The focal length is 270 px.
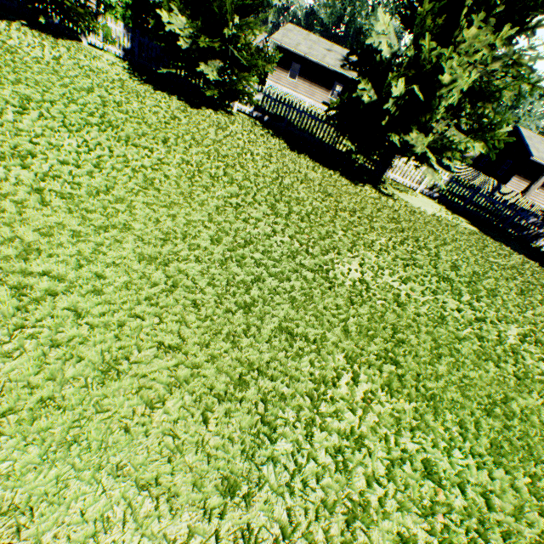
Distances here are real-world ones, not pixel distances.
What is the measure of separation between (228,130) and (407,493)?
33.2 ft

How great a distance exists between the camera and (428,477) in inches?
93.5

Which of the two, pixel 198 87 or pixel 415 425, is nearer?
pixel 415 425

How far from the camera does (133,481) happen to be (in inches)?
67.3

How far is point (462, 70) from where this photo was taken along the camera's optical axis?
25.4 ft

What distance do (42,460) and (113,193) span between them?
11.1 feet

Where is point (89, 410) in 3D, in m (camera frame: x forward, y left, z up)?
(1.92, 1.28, -0.97)

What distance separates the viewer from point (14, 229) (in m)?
2.90

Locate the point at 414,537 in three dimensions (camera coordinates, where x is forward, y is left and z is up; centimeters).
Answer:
(193, -101, -188)

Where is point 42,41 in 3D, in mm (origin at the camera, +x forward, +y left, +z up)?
(9867, 8310, 8372)

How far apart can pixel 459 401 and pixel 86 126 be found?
25.3 feet

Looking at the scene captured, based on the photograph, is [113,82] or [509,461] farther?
[113,82]

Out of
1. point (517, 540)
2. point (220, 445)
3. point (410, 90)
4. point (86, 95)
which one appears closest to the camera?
point (220, 445)

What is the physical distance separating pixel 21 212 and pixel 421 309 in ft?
18.5

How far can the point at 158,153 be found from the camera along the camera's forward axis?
5.73 metres

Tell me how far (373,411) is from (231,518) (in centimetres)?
162

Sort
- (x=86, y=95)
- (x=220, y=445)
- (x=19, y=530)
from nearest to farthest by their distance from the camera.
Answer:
(x=19, y=530) < (x=220, y=445) < (x=86, y=95)

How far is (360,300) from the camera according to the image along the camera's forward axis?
13.5ft

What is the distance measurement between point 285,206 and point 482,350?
14.1ft

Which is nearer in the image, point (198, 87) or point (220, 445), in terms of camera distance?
point (220, 445)

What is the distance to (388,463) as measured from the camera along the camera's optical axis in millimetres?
2363

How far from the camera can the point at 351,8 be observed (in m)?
77.5

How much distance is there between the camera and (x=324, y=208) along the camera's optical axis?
21.7 feet
